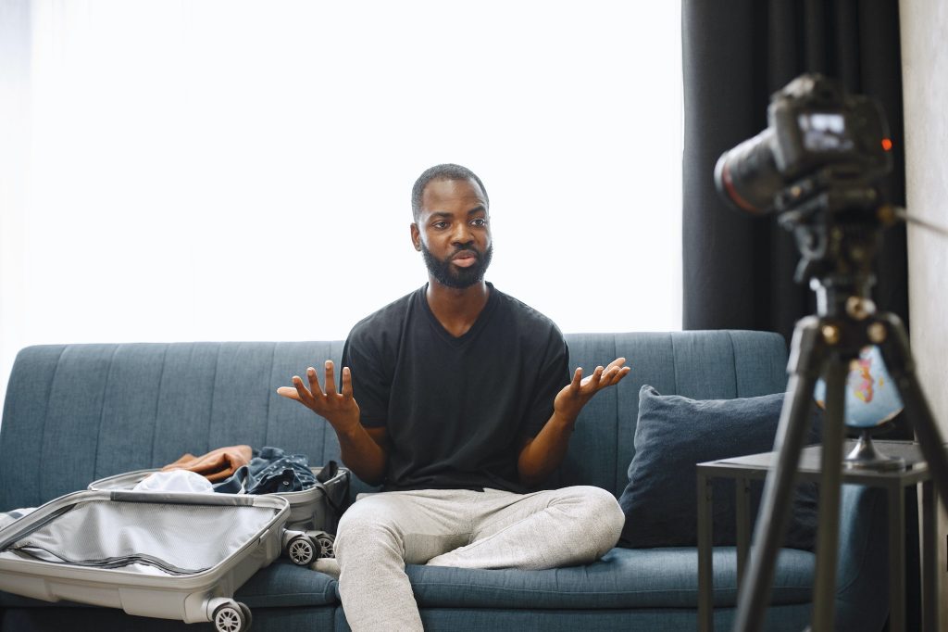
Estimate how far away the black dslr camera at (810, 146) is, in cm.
79.6
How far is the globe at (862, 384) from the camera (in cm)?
141.2
